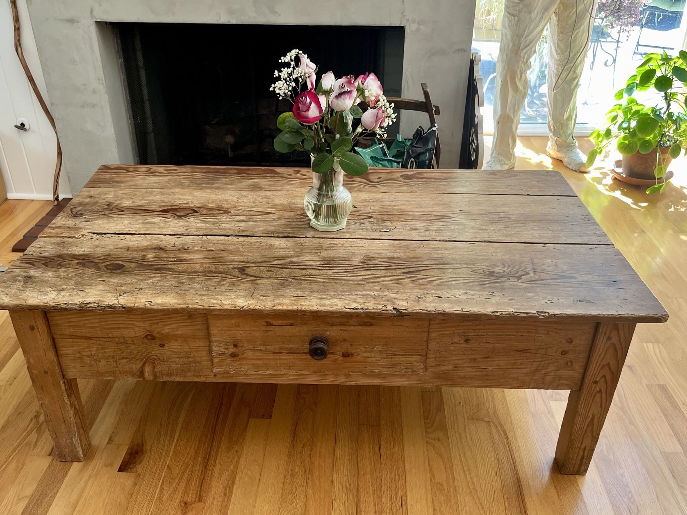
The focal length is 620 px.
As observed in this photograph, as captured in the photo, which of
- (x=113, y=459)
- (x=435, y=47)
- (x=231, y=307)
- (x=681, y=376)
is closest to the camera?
(x=231, y=307)

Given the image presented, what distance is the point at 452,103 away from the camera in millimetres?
2685

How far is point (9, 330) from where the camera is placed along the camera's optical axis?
6.72 ft

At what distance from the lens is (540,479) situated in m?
1.54

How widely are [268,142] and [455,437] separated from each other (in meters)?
1.90

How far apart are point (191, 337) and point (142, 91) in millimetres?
1927

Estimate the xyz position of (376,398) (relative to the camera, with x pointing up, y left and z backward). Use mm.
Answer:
(-411, -94, -1796)

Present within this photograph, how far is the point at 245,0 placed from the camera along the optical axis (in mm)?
2515

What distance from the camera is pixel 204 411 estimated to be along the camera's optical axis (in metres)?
1.73

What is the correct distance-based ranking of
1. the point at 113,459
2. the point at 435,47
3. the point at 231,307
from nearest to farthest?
the point at 231,307
the point at 113,459
the point at 435,47

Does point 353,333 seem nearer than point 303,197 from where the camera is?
Yes

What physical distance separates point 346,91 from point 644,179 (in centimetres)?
240

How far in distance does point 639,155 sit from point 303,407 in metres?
2.33

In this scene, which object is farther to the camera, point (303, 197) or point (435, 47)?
point (435, 47)

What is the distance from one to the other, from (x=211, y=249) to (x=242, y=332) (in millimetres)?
239

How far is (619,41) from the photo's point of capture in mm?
3754

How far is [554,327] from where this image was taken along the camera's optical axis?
4.35ft

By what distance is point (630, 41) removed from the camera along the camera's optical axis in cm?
377

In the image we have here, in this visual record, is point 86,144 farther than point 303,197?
Yes

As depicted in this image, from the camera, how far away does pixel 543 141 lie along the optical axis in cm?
394

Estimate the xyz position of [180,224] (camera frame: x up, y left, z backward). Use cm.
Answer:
(9, 42, -160)

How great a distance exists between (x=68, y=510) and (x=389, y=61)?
218 cm

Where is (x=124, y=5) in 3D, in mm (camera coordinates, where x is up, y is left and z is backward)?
(1022, 888, -2533)
